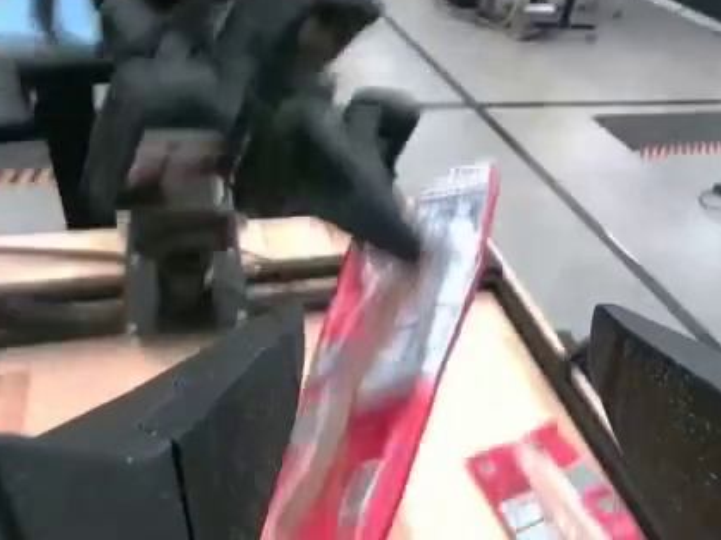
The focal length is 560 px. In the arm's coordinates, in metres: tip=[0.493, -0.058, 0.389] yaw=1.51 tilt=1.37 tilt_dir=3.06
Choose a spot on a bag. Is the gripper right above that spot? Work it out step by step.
Bag: at (398, 334)
Where the gripper would land: below the image
Gap right in the image ≈ -0.003 m
Gap up in the image ≈ 0.059 m
Image right, in the arm's axes = (cos(yaw), sin(yaw)) = (cos(1.51), sin(1.51)) = (0.061, 0.998)
Image up, in the arm's axes = (-sin(yaw), cos(yaw)) = (-0.998, 0.061)
Move = gap right × image right + gap up × image up = -0.003 × (0.061, 0.998) + 0.059 × (-0.998, 0.061) = (-0.059, 0.001) m
Target = tip + move = (0.493, -0.058) + (-0.059, 0.001) = (0.434, -0.057) m
Distance to move = √((-0.059)² + 0.001²) = 0.059 m
Lined up (within 0.02 m)? 0.059 ≥ 0.02, so no
